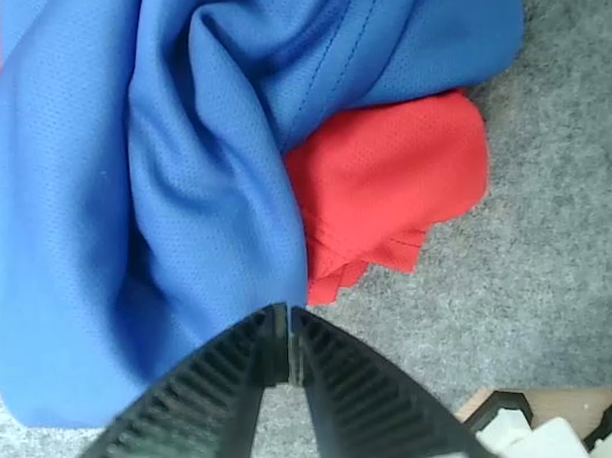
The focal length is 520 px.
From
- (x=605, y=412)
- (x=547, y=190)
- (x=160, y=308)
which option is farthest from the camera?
(x=605, y=412)

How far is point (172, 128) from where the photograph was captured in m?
0.135

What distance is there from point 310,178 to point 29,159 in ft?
0.257

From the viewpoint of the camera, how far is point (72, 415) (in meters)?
0.171

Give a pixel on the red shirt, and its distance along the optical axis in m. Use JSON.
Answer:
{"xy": [397, 174], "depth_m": 0.160}

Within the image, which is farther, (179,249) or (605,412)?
(605,412)

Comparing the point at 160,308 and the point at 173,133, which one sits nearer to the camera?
the point at 173,133

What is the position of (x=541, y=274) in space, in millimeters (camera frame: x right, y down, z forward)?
(97, 19, 211)

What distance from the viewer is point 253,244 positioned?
150 mm

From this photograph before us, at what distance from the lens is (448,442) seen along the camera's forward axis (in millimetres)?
81

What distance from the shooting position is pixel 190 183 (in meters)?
0.144

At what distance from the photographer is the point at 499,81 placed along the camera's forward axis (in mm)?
187

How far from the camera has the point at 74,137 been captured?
0.427 ft

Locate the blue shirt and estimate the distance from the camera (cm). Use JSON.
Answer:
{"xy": [124, 184], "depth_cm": 14.0}

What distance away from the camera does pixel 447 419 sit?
0.087 meters

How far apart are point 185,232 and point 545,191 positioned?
0.456 feet

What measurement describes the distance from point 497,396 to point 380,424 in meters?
0.170

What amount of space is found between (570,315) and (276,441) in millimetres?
145

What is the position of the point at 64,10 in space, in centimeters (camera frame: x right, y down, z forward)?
(-6.0, -5.4, 13.0)
